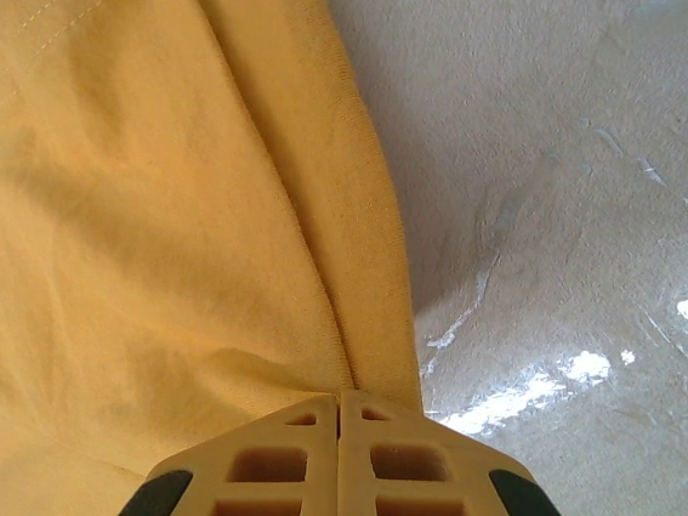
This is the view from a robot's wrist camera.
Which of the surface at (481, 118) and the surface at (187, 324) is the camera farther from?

The surface at (187, 324).

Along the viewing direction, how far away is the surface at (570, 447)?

5.0 in.

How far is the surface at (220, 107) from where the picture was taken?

5.1 in.

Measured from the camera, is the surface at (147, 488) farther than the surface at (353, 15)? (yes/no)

No.

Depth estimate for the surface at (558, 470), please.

5.1 in.

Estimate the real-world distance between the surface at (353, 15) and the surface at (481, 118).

1.6 in.

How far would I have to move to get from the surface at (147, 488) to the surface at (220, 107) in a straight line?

3.9 in.

